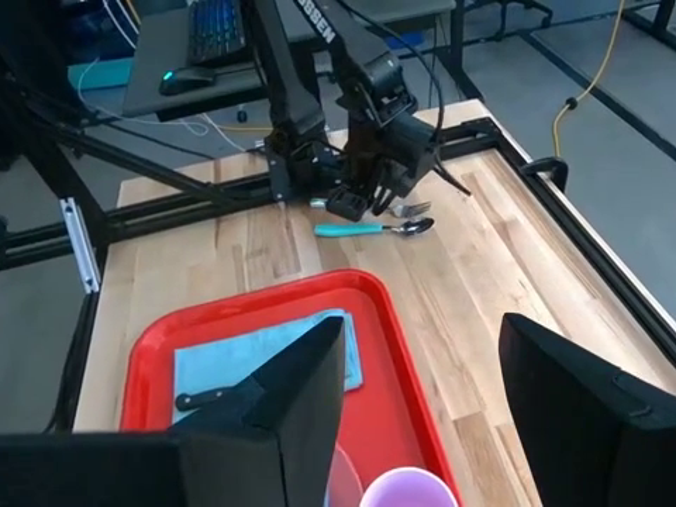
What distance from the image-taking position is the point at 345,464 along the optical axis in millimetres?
475

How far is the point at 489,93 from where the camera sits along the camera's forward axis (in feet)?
8.399

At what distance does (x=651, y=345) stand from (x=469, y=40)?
303.1 centimetres

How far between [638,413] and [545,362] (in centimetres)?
2.0

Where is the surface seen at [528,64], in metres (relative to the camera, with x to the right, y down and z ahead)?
(1.186, -1.179, 2.739)

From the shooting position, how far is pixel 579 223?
2.186ft

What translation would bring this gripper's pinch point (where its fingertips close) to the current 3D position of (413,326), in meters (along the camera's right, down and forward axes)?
(0.081, 0.079, 0.499)

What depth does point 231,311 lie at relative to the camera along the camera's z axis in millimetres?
666

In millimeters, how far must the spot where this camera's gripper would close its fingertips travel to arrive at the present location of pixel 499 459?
441

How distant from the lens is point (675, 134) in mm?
2080

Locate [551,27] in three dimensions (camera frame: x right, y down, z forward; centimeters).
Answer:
(148.0, -157.2, 303.8)

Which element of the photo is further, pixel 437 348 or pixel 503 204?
pixel 503 204

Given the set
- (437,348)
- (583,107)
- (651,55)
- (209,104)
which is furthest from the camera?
(651,55)

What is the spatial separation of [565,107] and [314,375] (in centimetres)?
270.5

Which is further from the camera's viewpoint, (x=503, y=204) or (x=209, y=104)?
(x=209, y=104)

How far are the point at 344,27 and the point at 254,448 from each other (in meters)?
0.587

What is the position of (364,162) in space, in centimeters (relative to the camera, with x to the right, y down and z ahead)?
(3.9, -13.0, 65.7)

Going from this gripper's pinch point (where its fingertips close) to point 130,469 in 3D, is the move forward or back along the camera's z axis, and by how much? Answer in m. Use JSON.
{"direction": "back", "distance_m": 0.071}

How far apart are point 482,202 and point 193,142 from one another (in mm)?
2133

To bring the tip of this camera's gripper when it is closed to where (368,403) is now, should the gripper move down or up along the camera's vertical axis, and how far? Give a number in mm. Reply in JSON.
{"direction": "down", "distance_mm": 158}

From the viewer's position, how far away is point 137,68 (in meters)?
1.169

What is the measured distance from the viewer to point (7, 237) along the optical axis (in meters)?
0.844

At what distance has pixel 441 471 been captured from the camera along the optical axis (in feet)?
1.511

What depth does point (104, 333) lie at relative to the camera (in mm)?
689

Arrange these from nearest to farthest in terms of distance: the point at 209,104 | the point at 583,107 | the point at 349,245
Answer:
1. the point at 349,245
2. the point at 209,104
3. the point at 583,107

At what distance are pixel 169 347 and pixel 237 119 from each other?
2.225 metres

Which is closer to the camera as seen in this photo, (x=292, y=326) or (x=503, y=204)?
(x=292, y=326)
